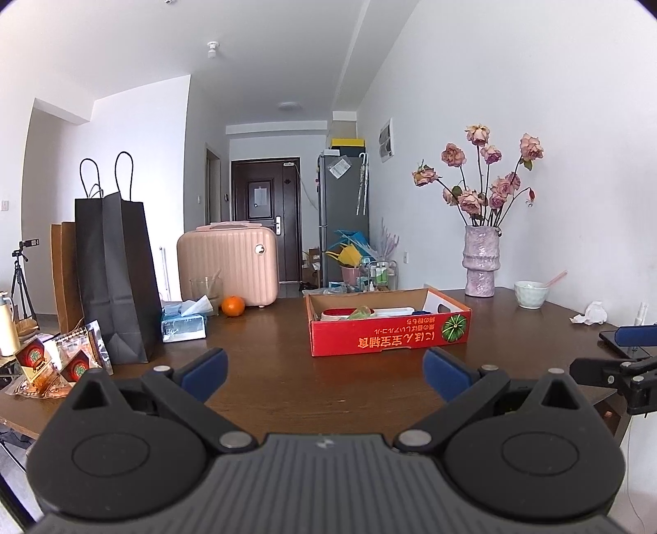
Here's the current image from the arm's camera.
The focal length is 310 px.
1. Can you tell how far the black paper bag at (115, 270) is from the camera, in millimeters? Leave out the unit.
474
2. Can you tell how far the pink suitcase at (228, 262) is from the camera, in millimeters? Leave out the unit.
863
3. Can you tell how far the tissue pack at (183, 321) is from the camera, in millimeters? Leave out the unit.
627
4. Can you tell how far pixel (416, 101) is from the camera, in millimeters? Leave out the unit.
1814
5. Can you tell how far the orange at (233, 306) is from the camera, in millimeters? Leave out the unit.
807
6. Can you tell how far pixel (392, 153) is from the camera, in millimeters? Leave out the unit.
2473
